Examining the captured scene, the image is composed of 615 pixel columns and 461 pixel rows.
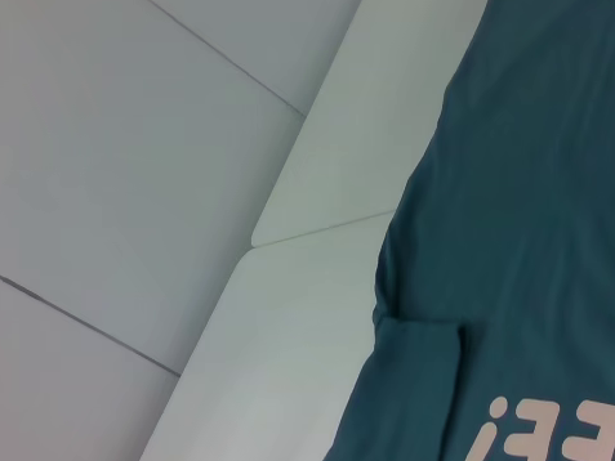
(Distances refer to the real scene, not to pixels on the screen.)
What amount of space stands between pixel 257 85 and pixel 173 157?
162 mm

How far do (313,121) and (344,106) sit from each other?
7.3 cm

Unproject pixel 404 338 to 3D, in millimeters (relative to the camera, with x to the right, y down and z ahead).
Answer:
(70, 78, 574)

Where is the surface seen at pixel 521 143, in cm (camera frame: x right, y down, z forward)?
(16.0, -6.5, 59.2)

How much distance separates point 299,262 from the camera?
31.88 inches

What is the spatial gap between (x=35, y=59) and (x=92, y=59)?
0.068 m

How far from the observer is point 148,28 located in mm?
984

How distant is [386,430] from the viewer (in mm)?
535

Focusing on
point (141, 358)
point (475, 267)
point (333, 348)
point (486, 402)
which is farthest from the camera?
point (141, 358)

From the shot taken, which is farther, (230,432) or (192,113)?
(192,113)

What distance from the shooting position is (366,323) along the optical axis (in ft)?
2.088

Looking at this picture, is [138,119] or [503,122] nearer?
[503,122]

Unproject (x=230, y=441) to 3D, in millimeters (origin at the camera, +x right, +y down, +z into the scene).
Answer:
(-71, 194, 724)

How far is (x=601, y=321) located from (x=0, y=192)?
680 mm

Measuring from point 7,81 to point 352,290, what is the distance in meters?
0.492

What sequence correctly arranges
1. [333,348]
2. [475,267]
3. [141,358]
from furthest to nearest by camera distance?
1. [141,358]
2. [333,348]
3. [475,267]

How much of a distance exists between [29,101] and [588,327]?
69.6 cm

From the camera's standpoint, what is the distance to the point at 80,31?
940mm

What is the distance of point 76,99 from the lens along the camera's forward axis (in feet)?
3.053

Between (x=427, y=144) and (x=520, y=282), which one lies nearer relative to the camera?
(x=520, y=282)

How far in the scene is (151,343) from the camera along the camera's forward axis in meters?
0.954

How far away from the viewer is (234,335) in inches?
33.30

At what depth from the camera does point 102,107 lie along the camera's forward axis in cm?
94.6
